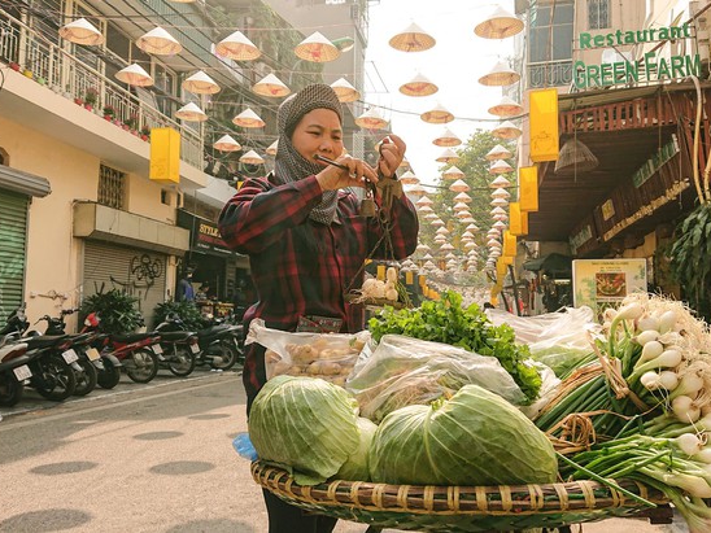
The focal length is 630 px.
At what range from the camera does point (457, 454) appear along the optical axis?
1132 millimetres

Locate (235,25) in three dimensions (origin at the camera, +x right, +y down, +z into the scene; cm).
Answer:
(-459, -925, 2429)

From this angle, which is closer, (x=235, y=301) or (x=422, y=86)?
(x=422, y=86)

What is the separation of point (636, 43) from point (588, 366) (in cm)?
778

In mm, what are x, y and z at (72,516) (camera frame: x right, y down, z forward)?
(-1673, 1479, 3767)

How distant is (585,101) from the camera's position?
26.6ft

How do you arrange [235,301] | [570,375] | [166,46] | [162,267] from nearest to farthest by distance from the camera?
1. [570,375]
2. [166,46]
3. [162,267]
4. [235,301]

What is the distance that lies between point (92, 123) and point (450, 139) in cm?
762

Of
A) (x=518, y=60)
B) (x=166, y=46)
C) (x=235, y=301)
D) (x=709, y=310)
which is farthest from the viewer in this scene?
(x=518, y=60)

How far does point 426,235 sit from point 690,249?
34.1 m

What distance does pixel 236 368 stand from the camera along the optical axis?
13662 millimetres

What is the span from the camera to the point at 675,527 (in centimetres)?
377

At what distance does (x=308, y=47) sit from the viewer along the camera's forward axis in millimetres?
10868

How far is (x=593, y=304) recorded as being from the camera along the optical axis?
729cm

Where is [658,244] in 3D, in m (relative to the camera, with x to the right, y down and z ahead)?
(5.50, -0.40, 11.32)

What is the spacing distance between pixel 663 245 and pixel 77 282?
11.6 m

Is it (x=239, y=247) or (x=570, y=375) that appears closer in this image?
(x=570, y=375)

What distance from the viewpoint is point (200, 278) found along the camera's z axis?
21.5 m

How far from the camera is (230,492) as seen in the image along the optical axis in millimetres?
4304

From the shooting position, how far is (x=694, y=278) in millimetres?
6905

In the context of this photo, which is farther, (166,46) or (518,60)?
(518,60)

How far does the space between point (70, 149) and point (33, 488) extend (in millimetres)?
10915

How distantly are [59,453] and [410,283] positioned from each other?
78.9 feet
